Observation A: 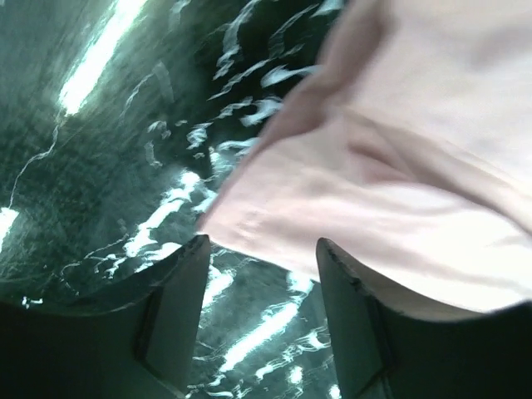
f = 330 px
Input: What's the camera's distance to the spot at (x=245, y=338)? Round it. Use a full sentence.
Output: The camera sees the spot at (x=245, y=338) at a depth of 25cm.
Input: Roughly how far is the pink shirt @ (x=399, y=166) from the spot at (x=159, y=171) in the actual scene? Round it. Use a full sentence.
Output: Measured in 3D, the distance from the pink shirt @ (x=399, y=166) to the spot at (x=159, y=171) is 12cm.
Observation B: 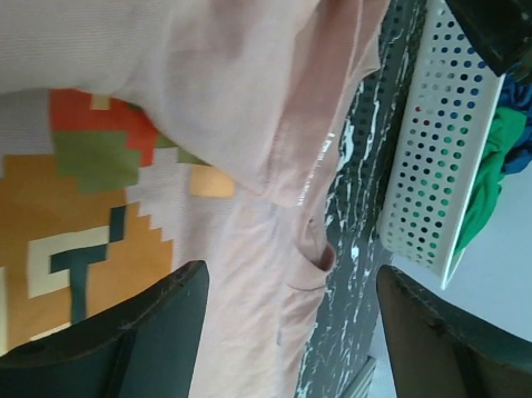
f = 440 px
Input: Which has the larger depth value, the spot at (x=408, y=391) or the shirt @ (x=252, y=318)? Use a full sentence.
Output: Comparing the shirt @ (x=252, y=318) and the spot at (x=408, y=391), the more distant object is the shirt @ (x=252, y=318).
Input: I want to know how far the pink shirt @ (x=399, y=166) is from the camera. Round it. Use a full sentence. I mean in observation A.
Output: The distance from the camera to the pink shirt @ (x=399, y=166) is 17cm.
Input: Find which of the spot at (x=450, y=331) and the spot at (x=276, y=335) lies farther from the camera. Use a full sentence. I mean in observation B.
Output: Of the spot at (x=450, y=331) and the spot at (x=276, y=335), the one sitting further away is the spot at (x=276, y=335).
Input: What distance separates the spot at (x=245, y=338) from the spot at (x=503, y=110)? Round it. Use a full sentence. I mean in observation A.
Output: In the real scene, the spot at (x=245, y=338) and the spot at (x=503, y=110) are separated by 22cm, point to point.
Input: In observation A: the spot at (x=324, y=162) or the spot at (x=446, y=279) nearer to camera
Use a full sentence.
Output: When the spot at (x=324, y=162) and the spot at (x=446, y=279) are compared by distance to the camera, the closer is the spot at (x=324, y=162).
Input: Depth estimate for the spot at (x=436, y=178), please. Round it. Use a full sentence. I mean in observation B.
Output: Looking through the camera, the spot at (x=436, y=178) is about 41cm away.
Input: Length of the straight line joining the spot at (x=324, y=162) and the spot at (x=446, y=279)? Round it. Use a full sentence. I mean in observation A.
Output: Measured point to point, the spot at (x=324, y=162) and the spot at (x=446, y=279) are 14cm apart.
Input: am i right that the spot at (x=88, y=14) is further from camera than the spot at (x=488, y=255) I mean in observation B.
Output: No.
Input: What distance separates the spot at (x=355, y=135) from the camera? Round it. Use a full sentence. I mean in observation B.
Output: The spot at (x=355, y=135) lies at roughly 35cm from the camera.
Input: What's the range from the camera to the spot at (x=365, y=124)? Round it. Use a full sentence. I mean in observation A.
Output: The spot at (x=365, y=124) lies at roughly 16cm from the camera.
